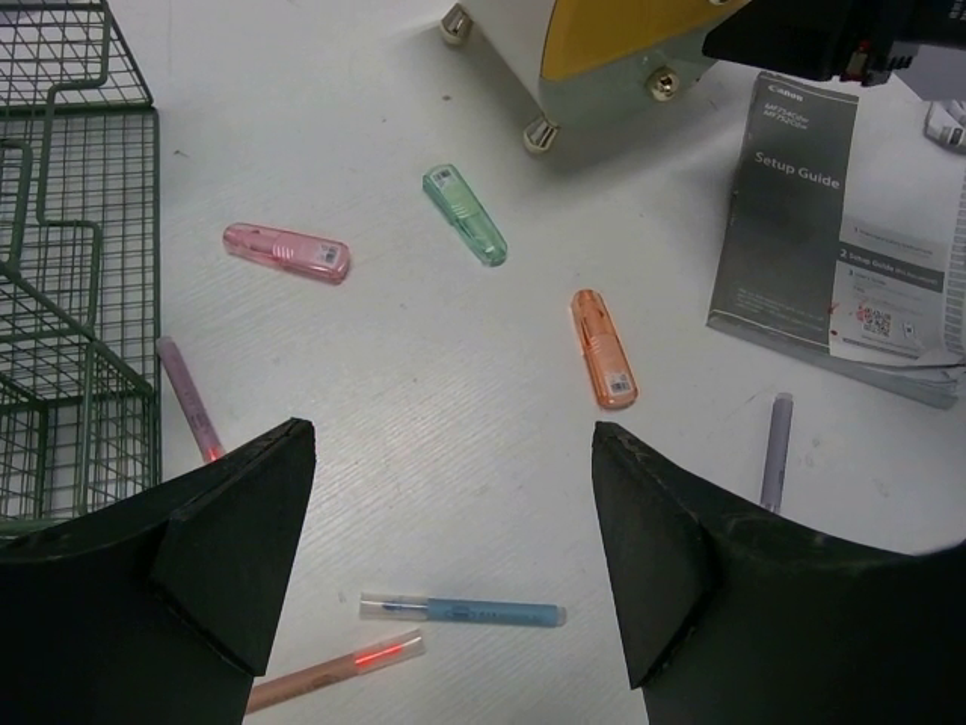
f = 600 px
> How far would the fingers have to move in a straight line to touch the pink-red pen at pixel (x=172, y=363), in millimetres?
About 285 mm
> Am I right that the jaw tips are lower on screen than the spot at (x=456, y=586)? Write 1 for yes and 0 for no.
0
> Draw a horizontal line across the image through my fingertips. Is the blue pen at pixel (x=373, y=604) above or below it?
Below
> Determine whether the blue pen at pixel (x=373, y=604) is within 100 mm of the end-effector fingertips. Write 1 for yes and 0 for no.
0
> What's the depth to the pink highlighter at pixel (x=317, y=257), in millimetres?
About 396 mm
